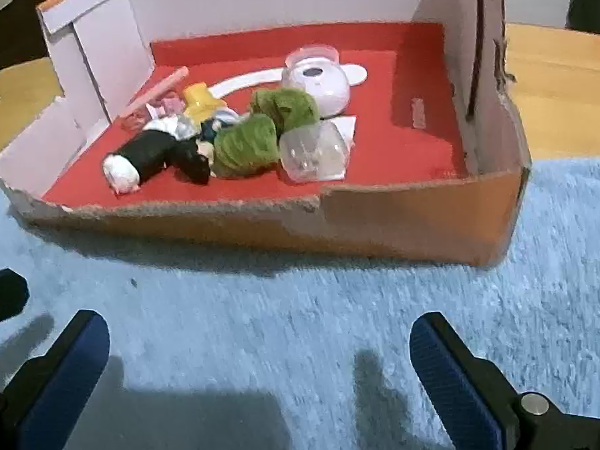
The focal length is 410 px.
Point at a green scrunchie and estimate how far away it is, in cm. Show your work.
Position in the image: (287, 107)
Edge pixels: (277, 89), (291, 129)
Size in pixels = √((291 − 277)² + (129 − 89)²) = 42 px
Physical size ≈ 2.5 cm
Distance = focal length × physical size / size in pixels = 410 × 2.5 / 42 = 24.4 cm
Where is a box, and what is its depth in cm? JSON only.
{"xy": [410, 4], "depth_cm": 27.0}
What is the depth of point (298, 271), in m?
0.180
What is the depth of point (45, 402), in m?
0.071
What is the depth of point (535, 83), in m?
0.260
